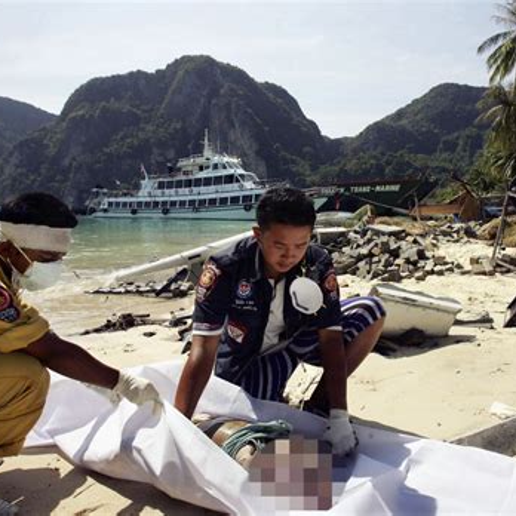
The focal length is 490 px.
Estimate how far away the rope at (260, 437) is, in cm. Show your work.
Edge pixels: (223, 450), (287, 422)
Real size ≈ 24.6 cm
Size in the image = √((287 − 223)² + (450 − 422)²) = 70 px
Depth = focal length × real size ÷ size in the image = 490 × 24.6 ÷ 70 = 172.2 cm
